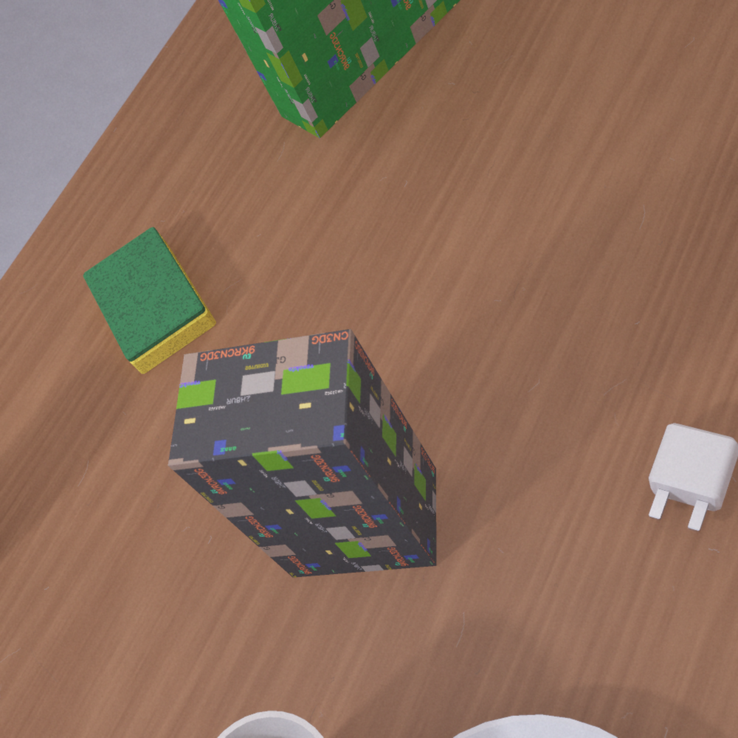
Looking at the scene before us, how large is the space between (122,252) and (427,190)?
0.24 metres

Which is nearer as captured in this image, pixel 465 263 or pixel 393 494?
pixel 393 494

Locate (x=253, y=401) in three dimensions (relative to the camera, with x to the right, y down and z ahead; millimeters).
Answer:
(-57, 16, 504)

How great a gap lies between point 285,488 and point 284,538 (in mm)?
69

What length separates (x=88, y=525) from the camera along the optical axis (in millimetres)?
708

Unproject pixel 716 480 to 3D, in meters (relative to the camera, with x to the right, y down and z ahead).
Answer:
(0.191, 0.062, 0.559)

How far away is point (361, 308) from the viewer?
728mm

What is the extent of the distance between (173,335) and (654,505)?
366 mm

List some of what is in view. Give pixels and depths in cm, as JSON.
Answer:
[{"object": "box", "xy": [307, 454], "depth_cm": 48.6}]

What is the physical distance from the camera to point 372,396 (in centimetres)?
52.8

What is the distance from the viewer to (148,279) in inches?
30.51

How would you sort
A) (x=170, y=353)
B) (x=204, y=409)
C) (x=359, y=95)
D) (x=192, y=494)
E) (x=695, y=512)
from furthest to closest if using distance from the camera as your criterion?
(x=359, y=95) > (x=170, y=353) > (x=192, y=494) > (x=695, y=512) > (x=204, y=409)

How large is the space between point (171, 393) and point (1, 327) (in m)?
0.19

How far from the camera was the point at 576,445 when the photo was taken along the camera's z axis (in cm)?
62.2

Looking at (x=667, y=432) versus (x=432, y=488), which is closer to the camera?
(x=667, y=432)

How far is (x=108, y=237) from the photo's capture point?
2.791 ft

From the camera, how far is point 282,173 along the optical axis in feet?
2.70

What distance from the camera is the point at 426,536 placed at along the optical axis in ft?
1.96
